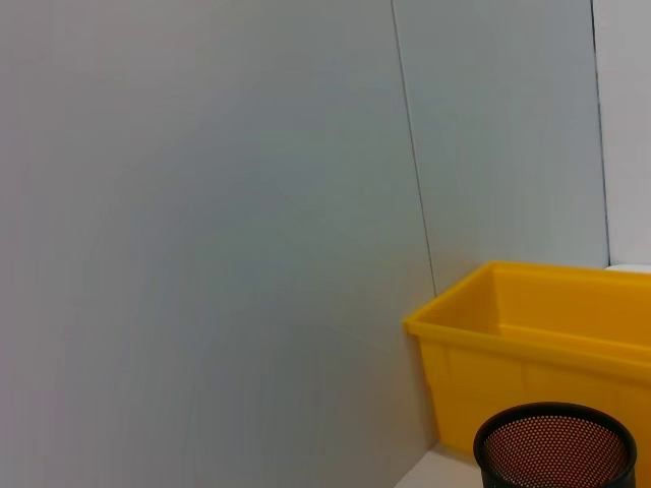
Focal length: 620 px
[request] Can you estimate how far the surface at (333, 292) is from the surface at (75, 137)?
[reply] 19.9 centimeters
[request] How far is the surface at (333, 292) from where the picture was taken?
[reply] 41.9 centimeters
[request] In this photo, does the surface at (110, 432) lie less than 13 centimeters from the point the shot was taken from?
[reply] no
